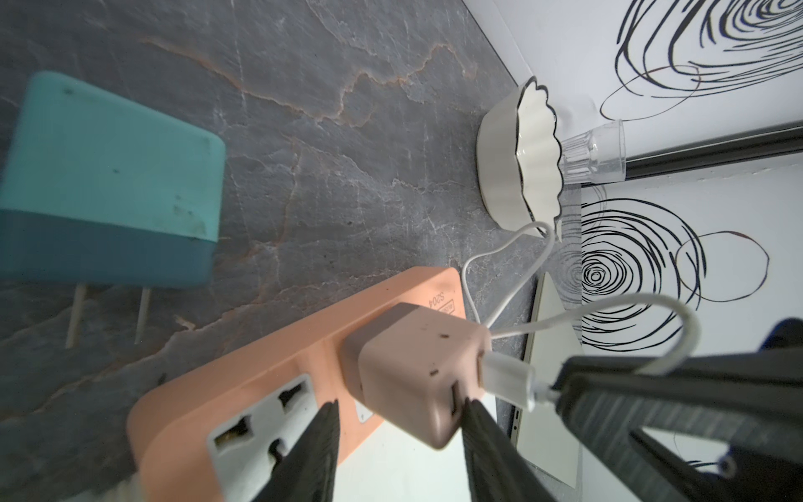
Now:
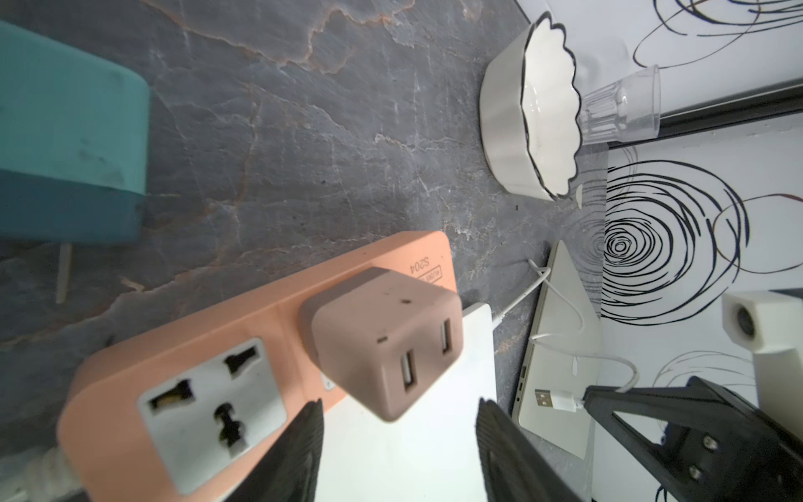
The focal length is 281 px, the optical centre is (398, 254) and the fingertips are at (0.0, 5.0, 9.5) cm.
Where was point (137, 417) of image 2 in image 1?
[206, 454]
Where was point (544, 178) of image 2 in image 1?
[536, 218]
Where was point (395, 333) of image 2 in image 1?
[443, 366]
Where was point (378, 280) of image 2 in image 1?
[412, 316]
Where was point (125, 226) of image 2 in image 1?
[202, 271]
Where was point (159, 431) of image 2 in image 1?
[222, 469]
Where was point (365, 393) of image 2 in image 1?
[415, 424]
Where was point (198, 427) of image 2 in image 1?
[254, 464]
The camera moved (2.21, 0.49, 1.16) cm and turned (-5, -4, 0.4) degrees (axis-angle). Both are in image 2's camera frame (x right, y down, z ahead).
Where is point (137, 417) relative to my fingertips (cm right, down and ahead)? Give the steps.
Same point in image 1: (206, 454)
Lens distortion: small
Corrected for the turn = (206, 454) rotated by (5, 4, -0.4) degrees = (244, 413)
Shift in x = 244 − 137 = 107 px
Pixels from centre = 244 − 398 = -154 px
Depth = (focal length × move right − pixels from centre × move ahead) ÷ shift = (281 × 2.21 − (-154) × 1.16) ÷ 107 = (621.01 − (-178.64)) ÷ 107 = 799.65 ÷ 107 = 7.5 cm
Right of the camera ≈ -7.0 cm
Down from the camera ≈ 4.1 cm
Offset = (right, down, depth) − fingertips = (-7.0, 4.1, 7.5) − (0.0, 5.0, 9.5) = (-7.0, -0.9, -2.0) cm
Is that point where the fingertips would close? no
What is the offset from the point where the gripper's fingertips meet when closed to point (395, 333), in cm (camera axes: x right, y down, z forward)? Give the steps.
Same point in image 1: (443, 366)
Lens distortion: small
Corrected for the turn = (443, 366) rotated by (5, 4, -0.4) degrees = (462, 339)
Shift in x = 462 − 395 = 67 px
Pixels from centre = 462 − 398 = 64 px
Depth = (focal length × move right − pixels from centre × move ahead) ÷ shift = (281 × 2.21 − 64 × 1.16) ÷ 67 = (621.01 − 74.24) ÷ 67 = 546.77 ÷ 67 = 8.2 cm
Right of the camera = (x − centre x) × depth ÷ focal length = (395 − 398) × 8.2 ÷ 281 = -0.1 cm
Down from the camera = (y − centre y) × depth ÷ focal length = (333 − 254) × 8.2 ÷ 281 = 2.3 cm
Offset = (right, down, depth) − fingertips = (-0.1, 2.3, 8.2) − (0.0, 5.0, 9.5) = (-0.1, -2.7, -1.3) cm
Is that point where the fingertips would close? no
